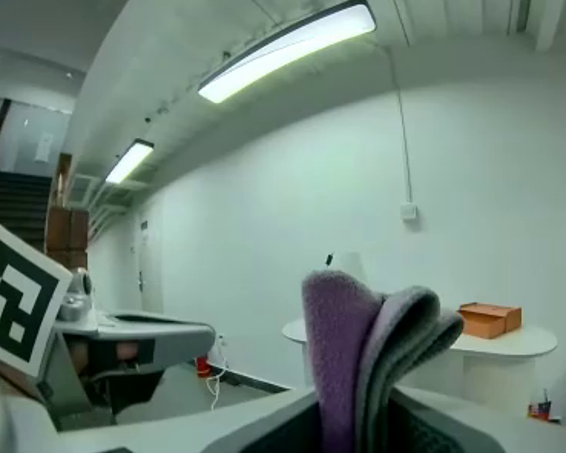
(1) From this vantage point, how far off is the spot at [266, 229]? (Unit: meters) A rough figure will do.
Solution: ~1.9 meters
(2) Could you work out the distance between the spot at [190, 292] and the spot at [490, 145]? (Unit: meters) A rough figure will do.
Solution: ~2.9 meters
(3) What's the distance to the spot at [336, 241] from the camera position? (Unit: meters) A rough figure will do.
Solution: ~1.5 meters
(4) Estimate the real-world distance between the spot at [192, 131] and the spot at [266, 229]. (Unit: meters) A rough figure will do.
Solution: ~1.8 meters
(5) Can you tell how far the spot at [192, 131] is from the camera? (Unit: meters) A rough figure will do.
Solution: ~2.8 meters
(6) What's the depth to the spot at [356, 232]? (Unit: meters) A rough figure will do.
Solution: ~1.4 meters
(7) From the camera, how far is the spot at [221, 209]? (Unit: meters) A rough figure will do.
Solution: ~2.3 meters
